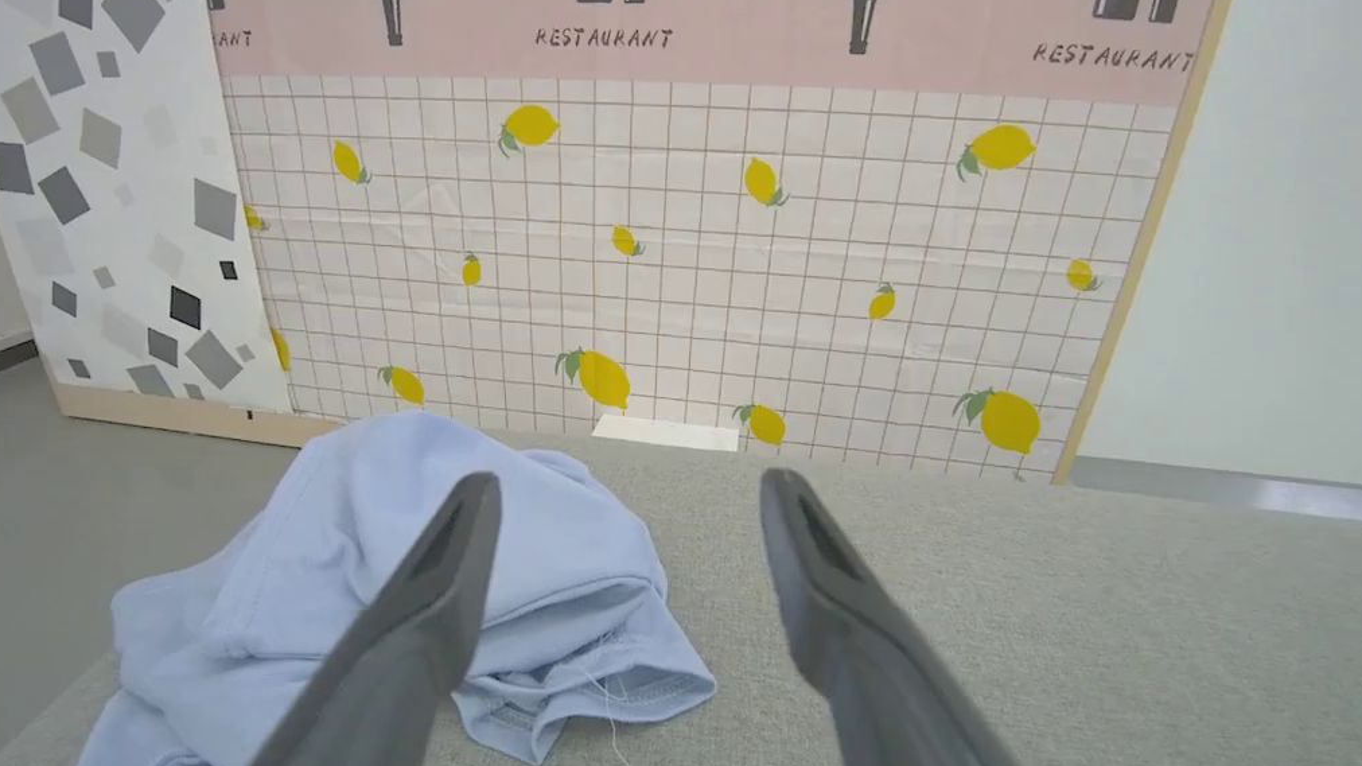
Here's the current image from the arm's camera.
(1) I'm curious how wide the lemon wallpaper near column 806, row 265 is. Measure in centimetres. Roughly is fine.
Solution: 47 centimetres
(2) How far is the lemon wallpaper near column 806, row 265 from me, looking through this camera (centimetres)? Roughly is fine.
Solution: 89 centimetres
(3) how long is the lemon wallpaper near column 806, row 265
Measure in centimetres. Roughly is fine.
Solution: 125 centimetres
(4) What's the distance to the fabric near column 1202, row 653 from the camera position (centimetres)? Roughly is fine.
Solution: 30 centimetres
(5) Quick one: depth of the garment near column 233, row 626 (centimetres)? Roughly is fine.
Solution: 27 centimetres
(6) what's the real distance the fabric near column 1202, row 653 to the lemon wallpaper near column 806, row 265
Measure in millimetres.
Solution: 686 millimetres
